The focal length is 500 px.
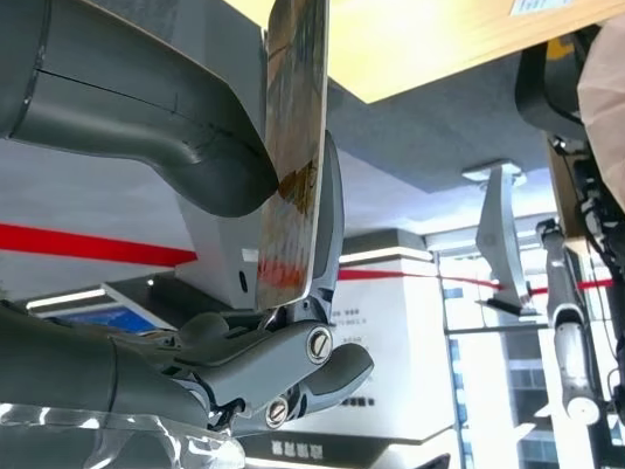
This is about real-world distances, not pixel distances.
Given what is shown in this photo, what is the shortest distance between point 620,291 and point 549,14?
1.52 m

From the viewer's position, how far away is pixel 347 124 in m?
2.85

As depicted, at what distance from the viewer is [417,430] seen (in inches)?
210.95

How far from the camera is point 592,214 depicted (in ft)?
5.95

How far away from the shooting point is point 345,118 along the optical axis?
274.2 centimetres

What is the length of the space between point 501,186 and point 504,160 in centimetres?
18.6

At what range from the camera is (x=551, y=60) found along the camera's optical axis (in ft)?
3.28

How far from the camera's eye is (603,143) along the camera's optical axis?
884 millimetres

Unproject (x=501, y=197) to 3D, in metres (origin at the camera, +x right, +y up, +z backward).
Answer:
(1.363, 0.271, -3.794)

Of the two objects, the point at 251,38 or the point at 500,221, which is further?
the point at 500,221

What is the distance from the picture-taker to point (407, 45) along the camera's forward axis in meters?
0.56

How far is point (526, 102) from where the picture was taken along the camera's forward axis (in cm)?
97.9

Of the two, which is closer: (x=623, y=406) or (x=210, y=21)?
(x=210, y=21)

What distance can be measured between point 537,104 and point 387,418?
201.16 inches

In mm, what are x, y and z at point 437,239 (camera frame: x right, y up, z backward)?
(1527, -60, -6397)

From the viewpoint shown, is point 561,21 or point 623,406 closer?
point 561,21

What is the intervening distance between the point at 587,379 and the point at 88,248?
1.56m
